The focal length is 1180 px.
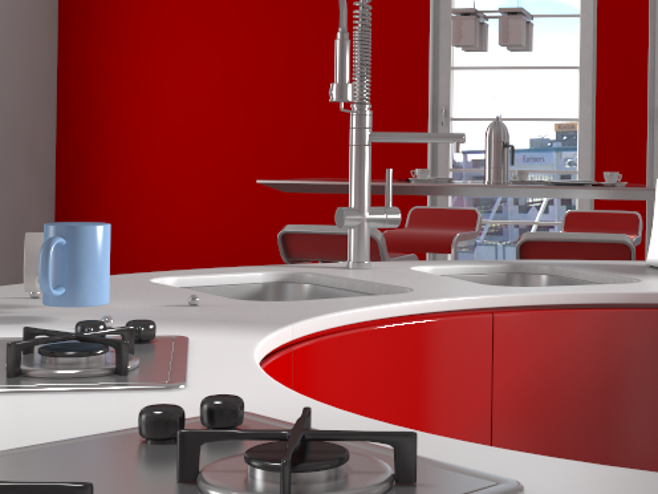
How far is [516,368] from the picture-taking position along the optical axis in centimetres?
184

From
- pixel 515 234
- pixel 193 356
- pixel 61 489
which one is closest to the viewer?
pixel 61 489

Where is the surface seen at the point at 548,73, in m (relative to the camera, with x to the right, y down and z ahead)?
(1.31, -1.03, 6.89)

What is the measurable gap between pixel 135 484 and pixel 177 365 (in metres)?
0.41

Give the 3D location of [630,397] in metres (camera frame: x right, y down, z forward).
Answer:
(0.49, 0.24, 1.89)

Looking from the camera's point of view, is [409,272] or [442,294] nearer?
[442,294]

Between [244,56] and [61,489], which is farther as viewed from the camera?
[244,56]

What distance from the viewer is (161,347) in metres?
1.26

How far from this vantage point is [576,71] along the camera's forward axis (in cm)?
683

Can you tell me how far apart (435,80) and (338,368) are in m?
5.67

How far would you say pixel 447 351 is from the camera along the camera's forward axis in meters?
1.78

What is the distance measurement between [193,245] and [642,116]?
2.91m

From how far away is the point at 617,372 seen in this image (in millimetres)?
1886

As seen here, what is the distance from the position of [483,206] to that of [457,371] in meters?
5.34

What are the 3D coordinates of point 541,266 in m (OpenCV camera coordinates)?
(0.43, 0.04, 2.37)

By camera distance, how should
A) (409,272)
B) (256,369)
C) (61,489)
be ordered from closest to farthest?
1. (61,489)
2. (256,369)
3. (409,272)

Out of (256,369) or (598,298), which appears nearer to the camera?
(256,369)

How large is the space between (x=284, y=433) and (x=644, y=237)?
6196 millimetres

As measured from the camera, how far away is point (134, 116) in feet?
25.1

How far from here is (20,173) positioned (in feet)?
24.5

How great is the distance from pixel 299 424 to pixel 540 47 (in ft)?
21.0

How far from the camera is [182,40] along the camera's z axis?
750cm

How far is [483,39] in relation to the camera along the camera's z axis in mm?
5002
